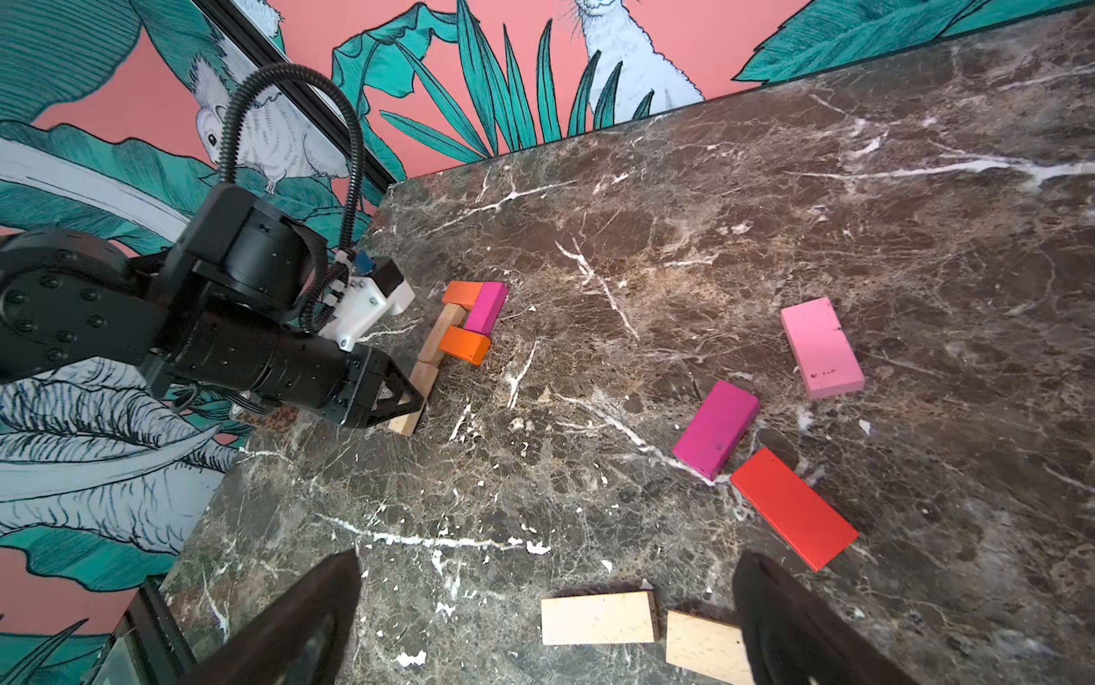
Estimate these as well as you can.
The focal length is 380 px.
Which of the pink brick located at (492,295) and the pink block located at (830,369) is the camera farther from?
the pink brick
